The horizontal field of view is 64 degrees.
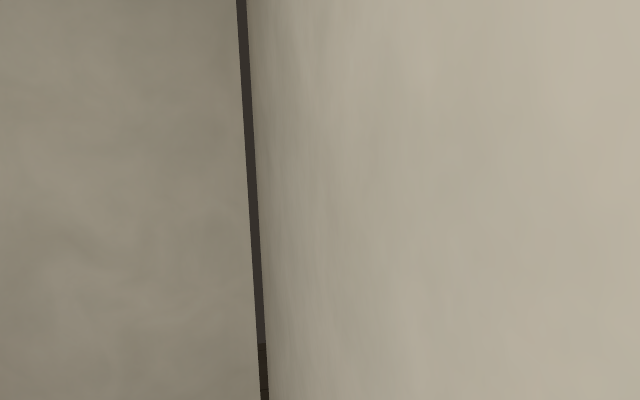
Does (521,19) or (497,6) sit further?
(497,6)

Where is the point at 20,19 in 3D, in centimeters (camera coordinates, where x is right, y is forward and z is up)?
(-117.0, 200.2, 70.5)

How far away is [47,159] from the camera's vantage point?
83.77 inches

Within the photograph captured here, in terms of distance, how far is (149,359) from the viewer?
2.40m

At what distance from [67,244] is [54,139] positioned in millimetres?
453

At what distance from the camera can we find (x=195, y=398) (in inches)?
97.81

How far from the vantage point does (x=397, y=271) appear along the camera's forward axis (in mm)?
504

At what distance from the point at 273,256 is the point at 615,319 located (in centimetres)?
164.5

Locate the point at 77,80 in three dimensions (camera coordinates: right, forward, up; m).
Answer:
(-0.988, 2.087, 0.487)

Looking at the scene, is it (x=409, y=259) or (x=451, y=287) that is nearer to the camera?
(x=451, y=287)

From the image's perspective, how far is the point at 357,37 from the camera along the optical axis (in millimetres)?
583

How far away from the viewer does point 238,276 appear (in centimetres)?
239.7

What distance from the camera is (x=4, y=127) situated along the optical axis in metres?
2.07

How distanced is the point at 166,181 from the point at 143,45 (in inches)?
22.57

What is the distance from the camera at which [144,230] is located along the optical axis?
7.439 ft

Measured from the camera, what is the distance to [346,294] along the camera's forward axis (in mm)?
731

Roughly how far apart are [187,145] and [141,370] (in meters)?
1.08

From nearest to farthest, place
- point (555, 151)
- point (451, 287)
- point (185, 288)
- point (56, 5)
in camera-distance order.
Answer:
point (555, 151) → point (451, 287) → point (56, 5) → point (185, 288)

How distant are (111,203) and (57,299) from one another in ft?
1.62

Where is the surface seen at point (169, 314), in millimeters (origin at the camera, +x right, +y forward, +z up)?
(-696, 2370, -530)

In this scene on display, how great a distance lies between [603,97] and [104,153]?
220.9 cm

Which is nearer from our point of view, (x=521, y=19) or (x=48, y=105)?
(x=521, y=19)

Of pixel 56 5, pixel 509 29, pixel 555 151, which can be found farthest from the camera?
pixel 56 5
